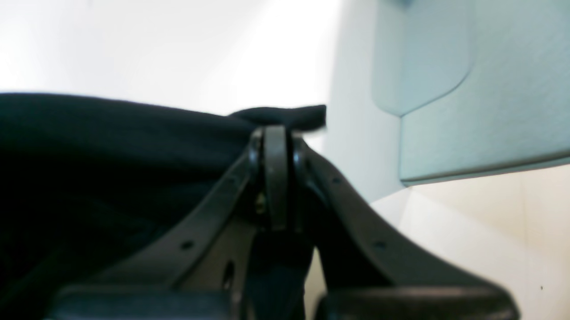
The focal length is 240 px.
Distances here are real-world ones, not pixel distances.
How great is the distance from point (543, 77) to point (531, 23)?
0.064m

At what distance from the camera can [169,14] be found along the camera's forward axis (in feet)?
0.861

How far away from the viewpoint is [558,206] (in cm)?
51.2

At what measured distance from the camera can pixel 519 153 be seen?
218 mm

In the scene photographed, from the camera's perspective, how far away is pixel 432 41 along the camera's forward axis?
350 millimetres

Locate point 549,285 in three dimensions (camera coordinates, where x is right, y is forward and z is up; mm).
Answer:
(496, 447, -236)

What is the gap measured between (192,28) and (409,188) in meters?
0.348

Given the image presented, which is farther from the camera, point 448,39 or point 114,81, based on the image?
point 448,39

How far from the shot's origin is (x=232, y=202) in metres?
0.075

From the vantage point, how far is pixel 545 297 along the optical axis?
0.435 m

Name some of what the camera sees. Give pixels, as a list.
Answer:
- cloth (111, 147)

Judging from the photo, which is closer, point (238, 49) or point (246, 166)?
point (246, 166)

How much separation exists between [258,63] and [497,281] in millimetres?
497

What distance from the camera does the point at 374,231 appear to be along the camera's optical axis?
0.062 m

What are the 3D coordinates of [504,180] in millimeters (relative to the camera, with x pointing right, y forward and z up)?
(406, 449, -38)

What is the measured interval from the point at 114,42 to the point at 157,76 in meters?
0.050

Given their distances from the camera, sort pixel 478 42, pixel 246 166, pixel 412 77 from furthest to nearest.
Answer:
pixel 412 77, pixel 478 42, pixel 246 166

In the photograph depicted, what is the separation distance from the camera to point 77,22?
0.228 m
